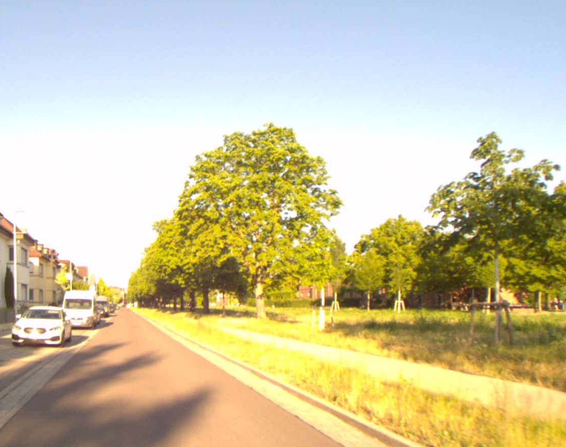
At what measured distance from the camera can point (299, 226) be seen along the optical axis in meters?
30.7

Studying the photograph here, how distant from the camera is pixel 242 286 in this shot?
156 feet

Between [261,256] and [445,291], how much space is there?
44.2 metres

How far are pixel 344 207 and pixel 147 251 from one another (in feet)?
143

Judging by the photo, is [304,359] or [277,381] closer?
[277,381]

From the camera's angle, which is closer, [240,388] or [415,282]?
[240,388]

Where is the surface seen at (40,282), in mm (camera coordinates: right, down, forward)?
(-26346, 5916, 45988)

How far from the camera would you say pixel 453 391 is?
8.95 m

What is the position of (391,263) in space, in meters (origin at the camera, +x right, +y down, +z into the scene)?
(11.49, 4.99, 59.17)

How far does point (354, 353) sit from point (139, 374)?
682cm

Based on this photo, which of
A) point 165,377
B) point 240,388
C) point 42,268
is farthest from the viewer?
point 42,268

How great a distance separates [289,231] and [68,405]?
928 inches

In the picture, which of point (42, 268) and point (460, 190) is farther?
point (42, 268)

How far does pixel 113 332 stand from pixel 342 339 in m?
13.5

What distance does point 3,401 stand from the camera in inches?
258

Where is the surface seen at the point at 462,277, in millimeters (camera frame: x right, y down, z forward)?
(20408, 7173, 65228)

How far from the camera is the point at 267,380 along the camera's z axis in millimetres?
9611

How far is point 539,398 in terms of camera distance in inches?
335

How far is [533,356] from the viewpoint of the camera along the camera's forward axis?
490 inches

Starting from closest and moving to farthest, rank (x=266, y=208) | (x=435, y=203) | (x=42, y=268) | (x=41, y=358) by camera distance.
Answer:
(x=41, y=358) < (x=435, y=203) < (x=266, y=208) < (x=42, y=268)

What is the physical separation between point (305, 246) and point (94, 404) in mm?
22299

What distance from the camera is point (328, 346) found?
54.0ft

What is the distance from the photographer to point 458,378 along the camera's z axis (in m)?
10.2
